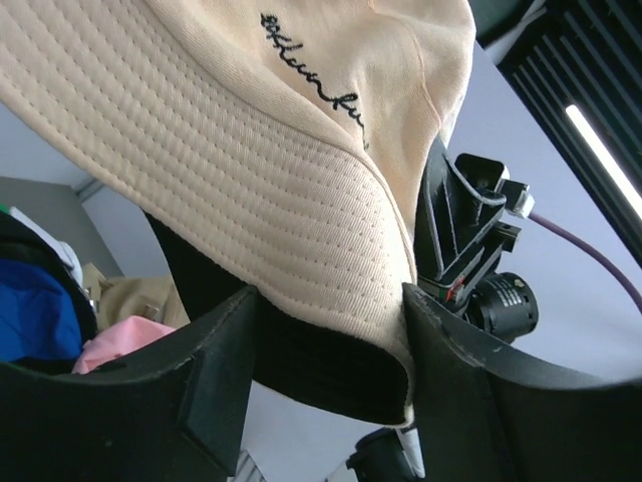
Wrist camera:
- depth to point (443,61): 176 mm
- sensor-to-point (315,206) distance: 123 mm
- depth at point (102,293): 668 mm
- depth reading for point (360,205): 125 mm
- further back: point (348,406) or point (111,36): point (348,406)
